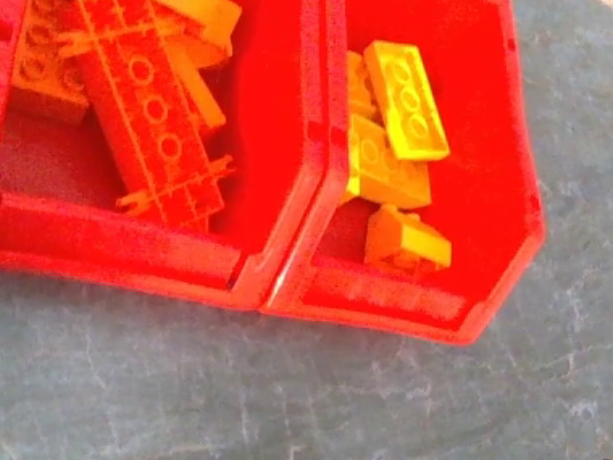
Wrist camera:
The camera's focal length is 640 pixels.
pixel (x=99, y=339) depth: 24.9 centimetres.
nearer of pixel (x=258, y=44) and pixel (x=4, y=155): Pixel (x=4, y=155).
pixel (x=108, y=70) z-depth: 24.2 centimetres.
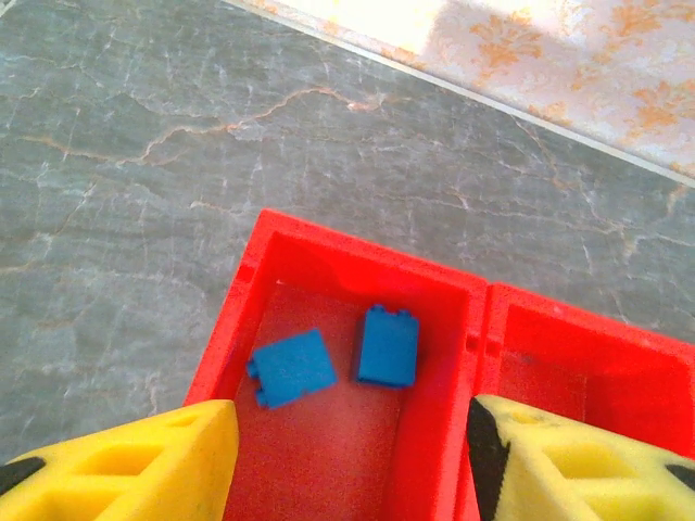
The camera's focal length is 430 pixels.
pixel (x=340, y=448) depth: 24.6 centimetres.
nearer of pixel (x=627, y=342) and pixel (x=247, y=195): Pixel (x=627, y=342).
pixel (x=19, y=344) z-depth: 24.1 centimetres.
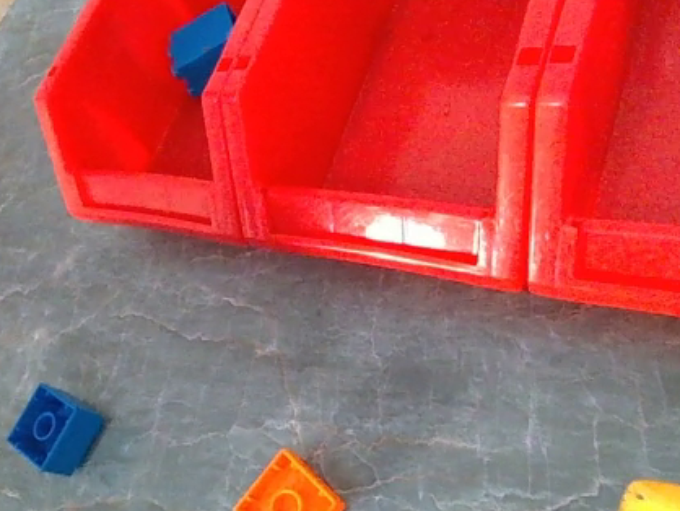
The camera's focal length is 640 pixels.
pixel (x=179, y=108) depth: 38.0 centimetres.
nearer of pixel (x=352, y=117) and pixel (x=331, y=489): Pixel (x=331, y=489).
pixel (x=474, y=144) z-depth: 28.8 centimetres.
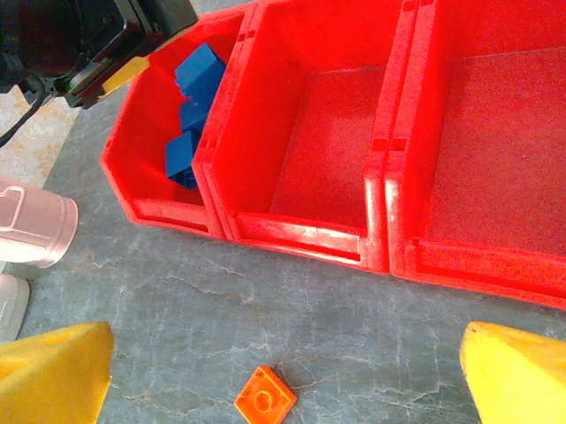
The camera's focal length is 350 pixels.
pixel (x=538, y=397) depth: 6.7 centimetres.
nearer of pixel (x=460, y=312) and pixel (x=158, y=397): Pixel (x=460, y=312).
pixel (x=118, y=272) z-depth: 35.3 centimetres.
